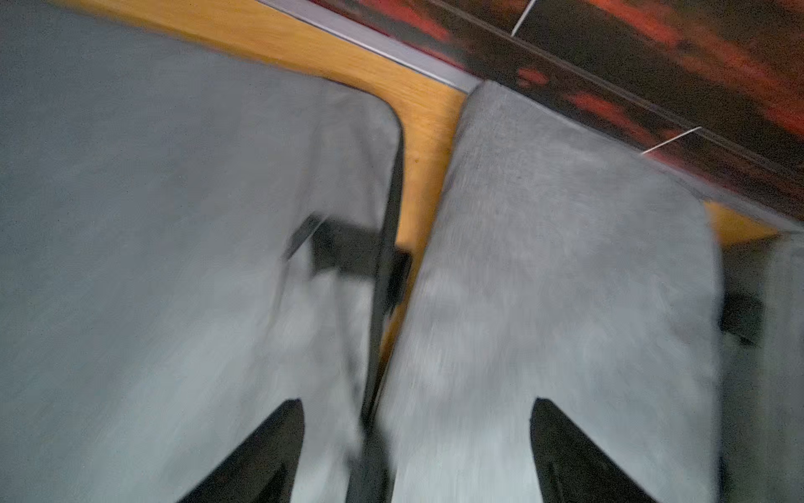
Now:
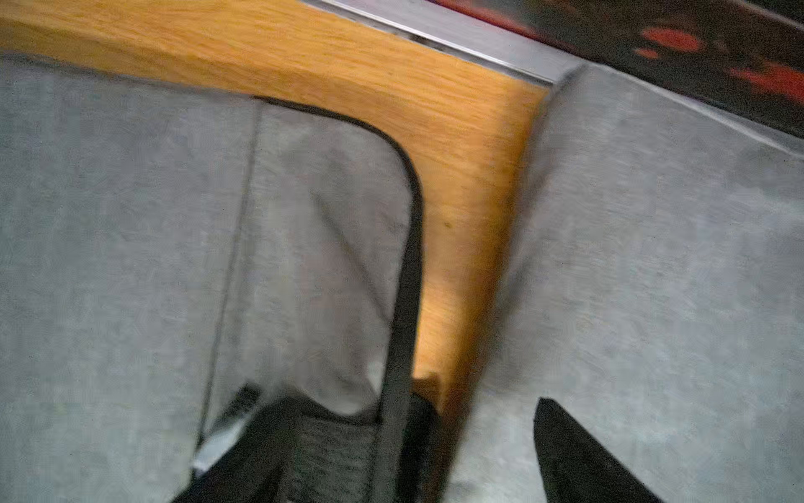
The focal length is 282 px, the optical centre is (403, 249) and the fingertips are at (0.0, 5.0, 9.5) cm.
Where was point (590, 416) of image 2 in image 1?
[487, 241]
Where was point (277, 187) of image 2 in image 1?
[333, 118]
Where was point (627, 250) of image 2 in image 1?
[504, 165]
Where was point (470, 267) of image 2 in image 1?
[427, 184]
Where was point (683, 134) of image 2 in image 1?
[530, 116]
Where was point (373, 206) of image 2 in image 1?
[379, 133]
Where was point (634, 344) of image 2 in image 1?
[509, 210]
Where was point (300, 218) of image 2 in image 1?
[343, 134]
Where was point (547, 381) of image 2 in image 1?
[464, 223]
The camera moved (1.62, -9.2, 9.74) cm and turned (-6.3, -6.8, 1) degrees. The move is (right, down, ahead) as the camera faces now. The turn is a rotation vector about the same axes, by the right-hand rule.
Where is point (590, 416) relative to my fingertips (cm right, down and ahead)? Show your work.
Match in image 1: (487, 241)
Lens distortion: small
Without the rotation = (487, 241) rotated by (6.3, 6.8, -1) degrees = (526, 207)
Disparity in y = 207 − 416 = -209 px
Pixels from centre = 207 − 249 = -42 px
Depth = (focal length × move down − pixels from centre × move ahead) ÷ disparity = (282 × (-9.2) − (-42) × 9.74) ÷ (-209) = (-2594.4 − (-409.08)) ÷ (-209) = -2185.32 ÷ (-209) = 10.5 cm
Right of the camera ≈ 7.0 cm
Down from the camera ≈ 5.9 cm
Offset = (right, down, depth) − fingertips = (7.0, 5.9, 10.5) − (0.0, 5.0, 9.5) = (7.0, 0.9, 1.0) cm
Between the fingers? no
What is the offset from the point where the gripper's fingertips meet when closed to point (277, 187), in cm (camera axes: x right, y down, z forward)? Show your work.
Match in image 1: (333, 118)
Lens distortion: small, but non-square pixels can throw off triangulation
Estimated depth ≈ 11.5 cm
Right of the camera = (x − centre x) × depth ÷ focal length = (277 − 403) × 11.5 ÷ 282 = -5.1 cm
Down from the camera = (y − centre y) × depth ÷ focal length = (187 − 249) × 11.5 ÷ 282 = -2.5 cm
Offset = (right, down, depth) − fingertips = (-5.1, -2.5, 11.5) − (0.0, 5.0, 9.5) = (-5.1, -7.5, 2.0) cm
Between the fingers? no
